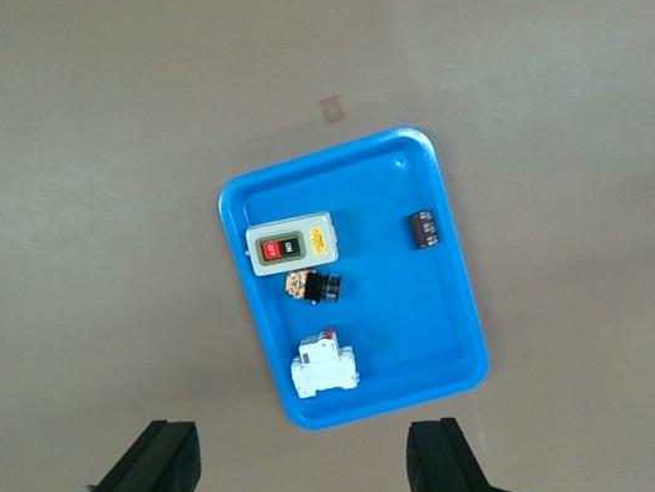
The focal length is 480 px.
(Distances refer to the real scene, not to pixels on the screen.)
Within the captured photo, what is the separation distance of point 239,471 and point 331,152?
1.468 feet

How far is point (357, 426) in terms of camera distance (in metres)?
0.631

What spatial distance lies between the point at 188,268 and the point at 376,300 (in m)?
0.244

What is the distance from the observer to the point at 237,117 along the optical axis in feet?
1.938

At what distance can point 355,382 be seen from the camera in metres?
0.585

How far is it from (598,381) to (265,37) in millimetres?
604

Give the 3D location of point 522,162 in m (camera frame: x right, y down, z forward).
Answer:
(0.238, -0.102, 0.580)

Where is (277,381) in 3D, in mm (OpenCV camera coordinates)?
(-63, 171, 596)

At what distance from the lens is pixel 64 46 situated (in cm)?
59.1

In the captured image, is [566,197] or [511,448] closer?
[566,197]

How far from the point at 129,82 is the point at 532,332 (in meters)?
0.593

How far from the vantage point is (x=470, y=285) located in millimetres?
601

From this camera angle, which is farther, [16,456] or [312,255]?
[16,456]

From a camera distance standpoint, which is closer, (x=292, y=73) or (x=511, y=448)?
(x=292, y=73)

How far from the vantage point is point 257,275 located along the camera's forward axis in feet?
1.837

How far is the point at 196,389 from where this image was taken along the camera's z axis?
635mm

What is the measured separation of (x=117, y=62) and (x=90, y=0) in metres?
0.076

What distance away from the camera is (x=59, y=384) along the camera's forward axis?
2.113 feet

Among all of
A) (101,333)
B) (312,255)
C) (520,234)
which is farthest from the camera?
(101,333)

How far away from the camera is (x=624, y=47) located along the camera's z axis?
0.559m

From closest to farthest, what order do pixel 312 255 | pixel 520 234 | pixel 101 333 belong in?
pixel 312 255 < pixel 520 234 < pixel 101 333

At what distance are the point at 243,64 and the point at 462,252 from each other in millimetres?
353

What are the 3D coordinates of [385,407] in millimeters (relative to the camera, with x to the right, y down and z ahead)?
(74, 204, 595)
